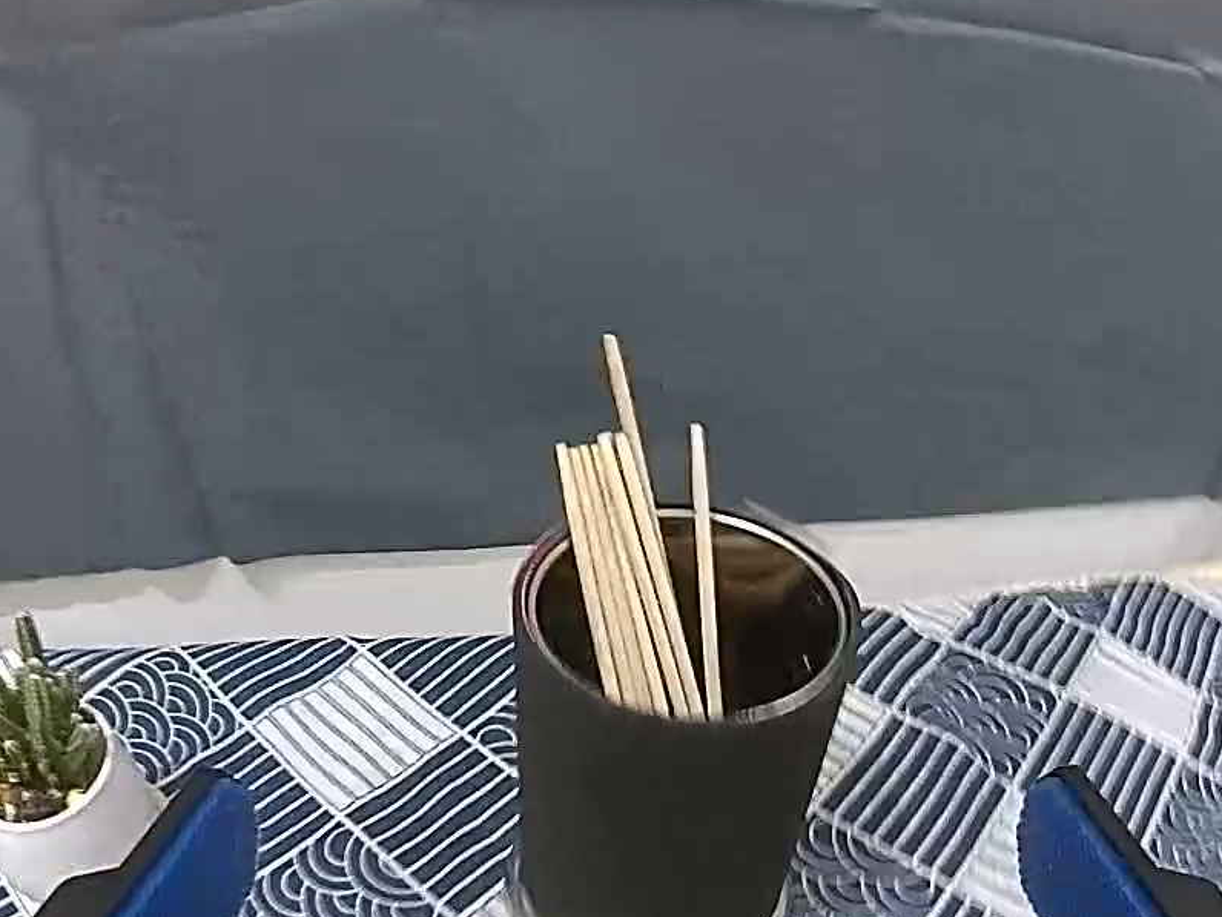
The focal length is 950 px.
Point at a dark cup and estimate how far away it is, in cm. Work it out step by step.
Position in the image: (656, 831)
Opposite edges: (517, 763), (821, 758)
Size in the image = sqrt((821 - 517)**2 + (763 - 758)**2) = 304 px
Real size ~ 9.7 cm
Distance from the camera = focal length * real size / size in the image = 950 * 9.7 / 304 = 30.3 cm
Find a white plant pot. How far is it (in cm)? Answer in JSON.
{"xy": [111, 817], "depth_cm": 31.6}
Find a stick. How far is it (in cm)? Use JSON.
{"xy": [699, 492], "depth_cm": 32.0}
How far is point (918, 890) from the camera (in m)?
0.39
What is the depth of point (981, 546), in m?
0.60
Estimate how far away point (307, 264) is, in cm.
43.2
